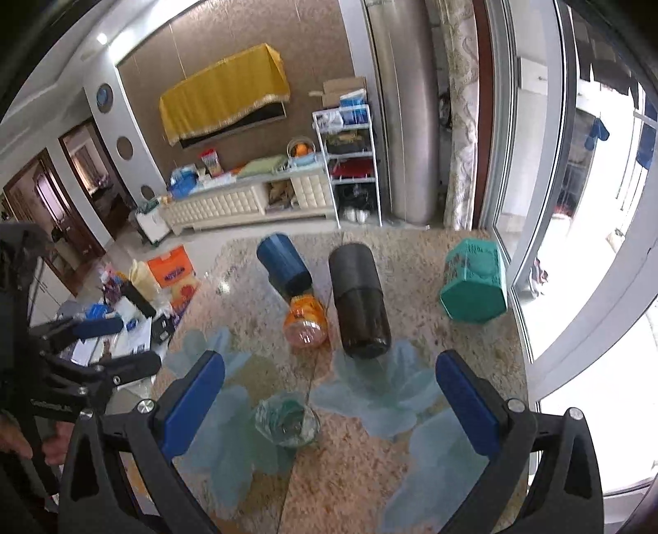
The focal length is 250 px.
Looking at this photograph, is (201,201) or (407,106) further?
(201,201)

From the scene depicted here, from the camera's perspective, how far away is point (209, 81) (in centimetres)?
128.7

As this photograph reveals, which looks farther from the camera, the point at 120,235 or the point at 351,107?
the point at 120,235

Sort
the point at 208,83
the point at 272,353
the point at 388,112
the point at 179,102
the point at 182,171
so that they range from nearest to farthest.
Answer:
1. the point at 272,353
2. the point at 388,112
3. the point at 208,83
4. the point at 179,102
5. the point at 182,171

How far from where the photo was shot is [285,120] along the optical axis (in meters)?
1.603

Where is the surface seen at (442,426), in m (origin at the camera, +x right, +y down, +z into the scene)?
(0.144, 0.193, 0.266)

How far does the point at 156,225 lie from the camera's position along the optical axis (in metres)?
2.185

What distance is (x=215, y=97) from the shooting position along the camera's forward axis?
1394mm

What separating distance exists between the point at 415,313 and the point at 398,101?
126.1 cm

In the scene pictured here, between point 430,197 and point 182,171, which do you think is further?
point 182,171

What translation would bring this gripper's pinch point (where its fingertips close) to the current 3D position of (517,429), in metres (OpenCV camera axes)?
(0.059, 0.012, -0.075)

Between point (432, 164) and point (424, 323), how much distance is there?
134.1cm

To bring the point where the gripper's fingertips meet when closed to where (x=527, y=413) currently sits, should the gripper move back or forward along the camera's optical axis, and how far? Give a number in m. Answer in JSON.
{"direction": "back", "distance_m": 0.070}

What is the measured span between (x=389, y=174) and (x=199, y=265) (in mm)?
1618

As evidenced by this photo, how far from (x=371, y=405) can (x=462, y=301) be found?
0.194m

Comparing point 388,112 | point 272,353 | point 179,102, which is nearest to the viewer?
point 272,353

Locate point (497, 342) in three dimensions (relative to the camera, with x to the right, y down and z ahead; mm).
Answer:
(257, 97, 322)

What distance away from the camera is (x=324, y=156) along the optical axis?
1.426 metres

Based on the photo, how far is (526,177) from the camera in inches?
44.50

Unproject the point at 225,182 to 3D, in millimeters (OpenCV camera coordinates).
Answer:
(-862, -785, 1817)

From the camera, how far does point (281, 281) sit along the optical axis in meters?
0.433

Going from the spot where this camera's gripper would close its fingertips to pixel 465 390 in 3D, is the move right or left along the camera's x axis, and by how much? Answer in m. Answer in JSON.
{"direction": "right", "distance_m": 0.052}

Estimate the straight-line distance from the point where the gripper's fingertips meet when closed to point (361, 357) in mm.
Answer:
224

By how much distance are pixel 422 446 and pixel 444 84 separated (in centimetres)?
177.4

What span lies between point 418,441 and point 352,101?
1.506 metres

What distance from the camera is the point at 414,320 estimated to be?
0.383 meters

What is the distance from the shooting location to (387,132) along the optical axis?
1300 mm
